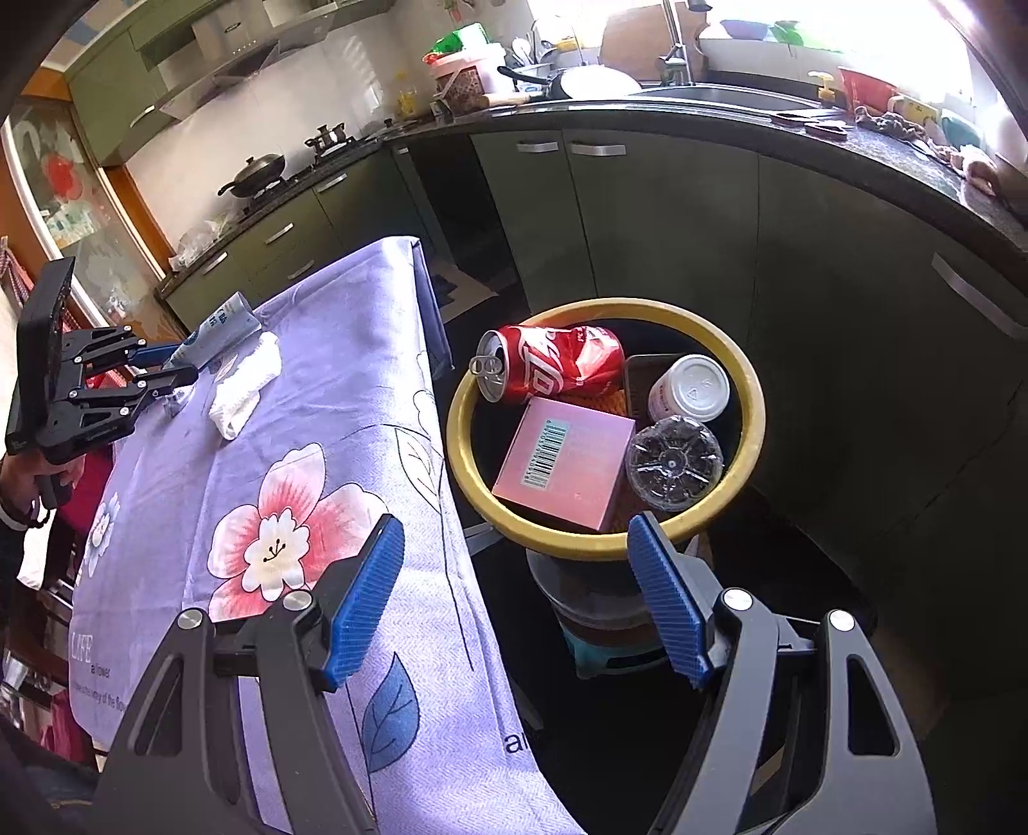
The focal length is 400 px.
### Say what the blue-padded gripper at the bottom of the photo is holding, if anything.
Nothing; its jaws are open and empty.

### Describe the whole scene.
This is a kitchen with dark green cabinets, a stove with cookware on it and a sink by a bright window. A table with a purple floral cloth stands on the left, where a second gripper is near a tube and a crumpled white item. Beside the table is a round container with a yellow rim, holding a red can, a pink box and other items.

### The crushed red can at (553,370) width in centimetres? Roughly is fine.
5

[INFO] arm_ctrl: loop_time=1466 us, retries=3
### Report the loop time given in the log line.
1466 us

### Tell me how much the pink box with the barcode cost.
The photo can't tell me its price.

